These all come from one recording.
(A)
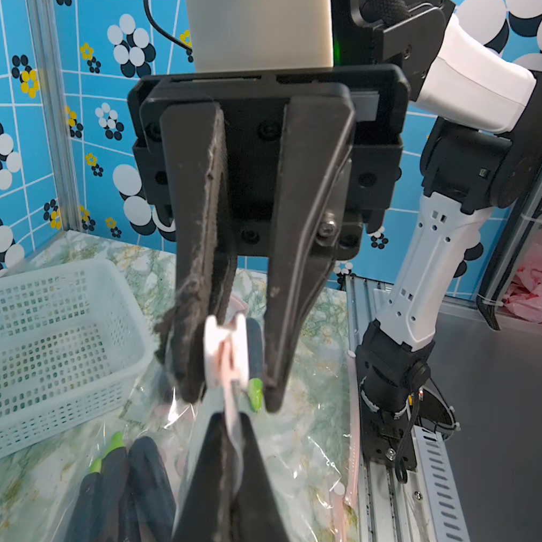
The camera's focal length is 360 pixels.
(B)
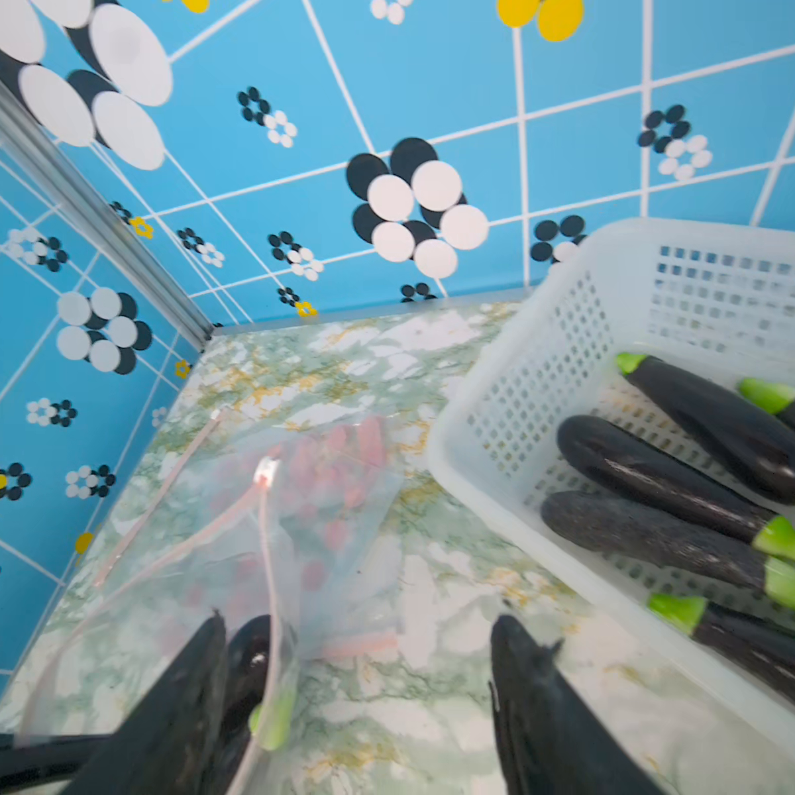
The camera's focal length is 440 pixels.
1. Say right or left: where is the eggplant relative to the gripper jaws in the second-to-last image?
left
